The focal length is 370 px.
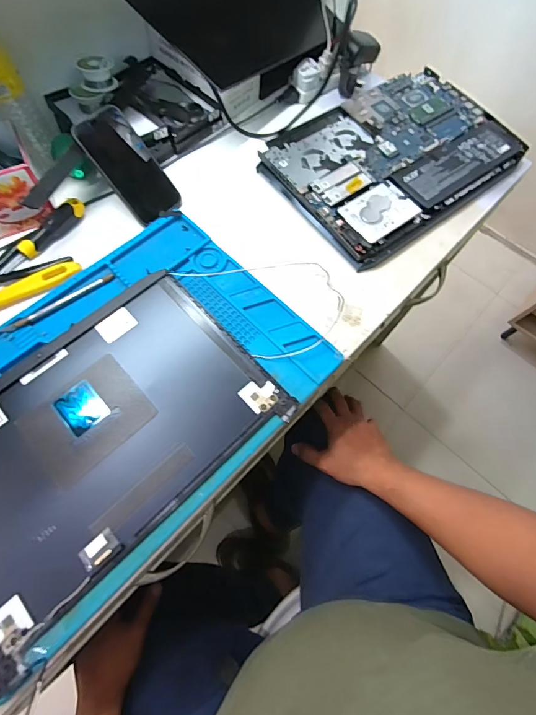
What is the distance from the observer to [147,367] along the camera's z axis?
426mm

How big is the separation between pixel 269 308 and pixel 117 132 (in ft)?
1.027

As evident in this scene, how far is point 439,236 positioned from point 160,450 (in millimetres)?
469

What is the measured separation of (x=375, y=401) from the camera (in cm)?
121.2

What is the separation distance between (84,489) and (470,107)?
2.600 feet

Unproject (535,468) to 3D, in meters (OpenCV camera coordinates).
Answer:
(0.800, 0.326, 1.167)

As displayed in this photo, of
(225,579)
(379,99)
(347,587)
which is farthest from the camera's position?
(225,579)

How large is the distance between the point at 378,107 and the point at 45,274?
1.892 feet

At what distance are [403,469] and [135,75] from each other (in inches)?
29.04

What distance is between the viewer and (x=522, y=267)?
1433 mm

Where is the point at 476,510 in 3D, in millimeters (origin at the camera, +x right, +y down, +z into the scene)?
(240, 175, 451)

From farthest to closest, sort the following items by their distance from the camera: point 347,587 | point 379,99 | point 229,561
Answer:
point 229,561, point 379,99, point 347,587

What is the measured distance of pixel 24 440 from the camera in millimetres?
395

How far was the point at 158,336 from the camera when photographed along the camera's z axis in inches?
17.40

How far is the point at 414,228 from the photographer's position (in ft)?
1.686

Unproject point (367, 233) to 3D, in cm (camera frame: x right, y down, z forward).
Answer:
(13.5, -17.2, 49.7)

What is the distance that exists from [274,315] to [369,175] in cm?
26.4

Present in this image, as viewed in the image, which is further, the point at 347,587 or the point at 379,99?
the point at 379,99

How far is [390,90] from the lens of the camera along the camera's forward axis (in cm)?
60.1

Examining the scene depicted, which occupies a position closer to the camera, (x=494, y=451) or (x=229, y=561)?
(x=229, y=561)

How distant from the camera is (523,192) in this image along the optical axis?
1.314 metres

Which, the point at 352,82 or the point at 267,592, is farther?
the point at 267,592

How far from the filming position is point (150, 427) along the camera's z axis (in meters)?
0.408
